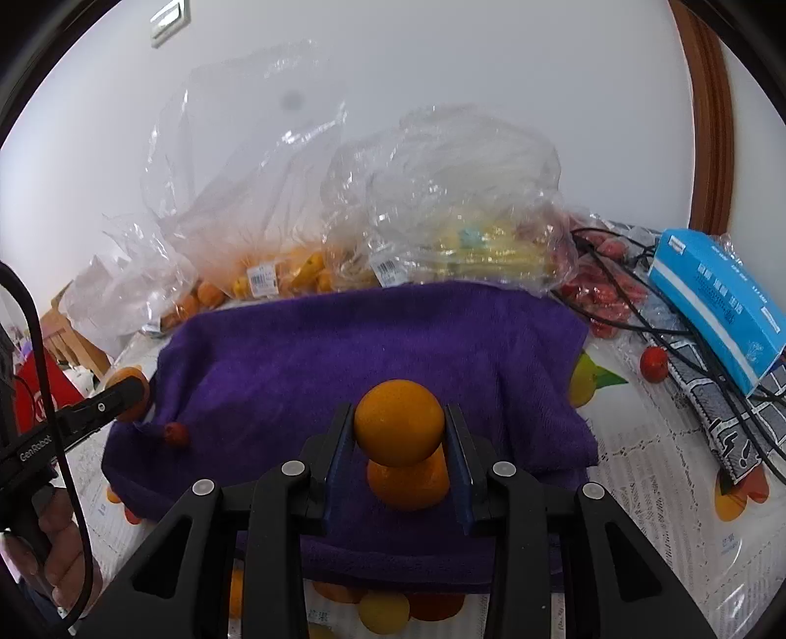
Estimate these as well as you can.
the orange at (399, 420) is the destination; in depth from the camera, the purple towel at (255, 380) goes closer
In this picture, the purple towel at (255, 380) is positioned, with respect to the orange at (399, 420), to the left.
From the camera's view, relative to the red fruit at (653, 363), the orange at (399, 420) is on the left.
